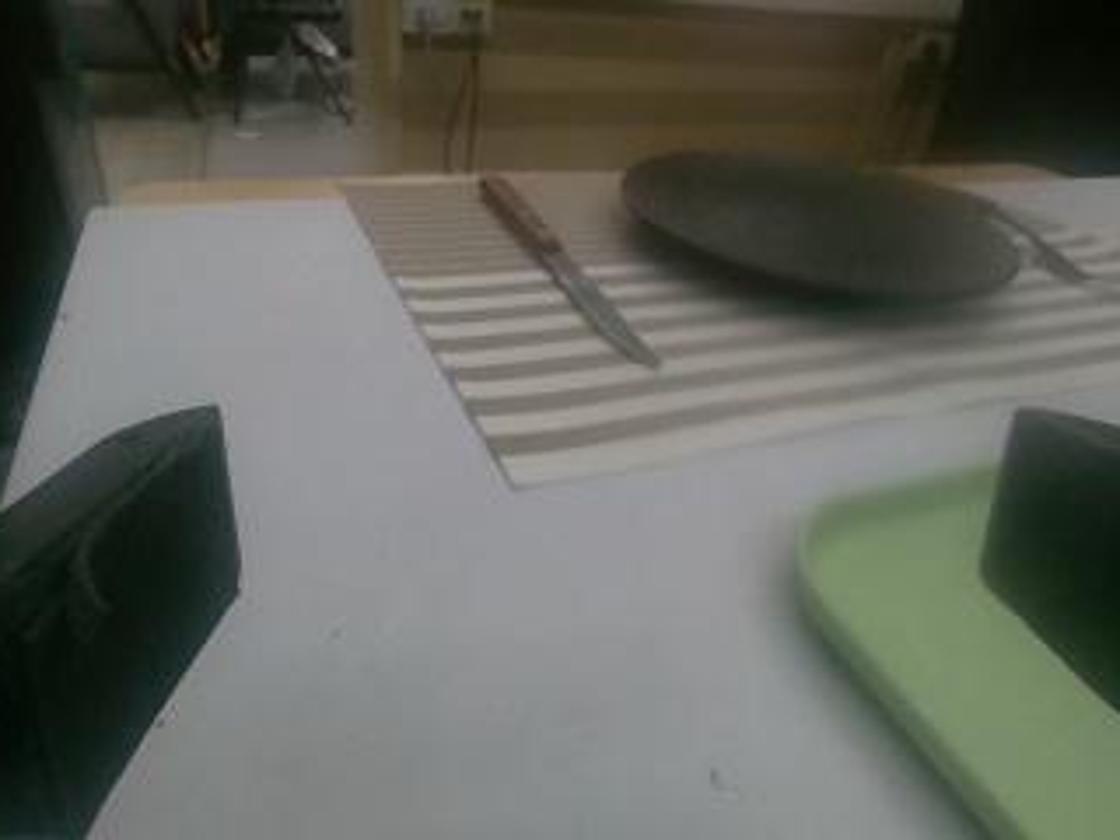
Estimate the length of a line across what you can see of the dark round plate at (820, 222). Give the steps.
Physical size ≈ 20.4 cm
Edge pixels: (622, 192), (1019, 258)
Size in pixels = sqrt((1019 - 622)^2 + (258 - 192)^2) = 402 px
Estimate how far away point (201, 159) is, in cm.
260.7
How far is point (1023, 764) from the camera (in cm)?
16.8
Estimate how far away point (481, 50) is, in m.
1.51
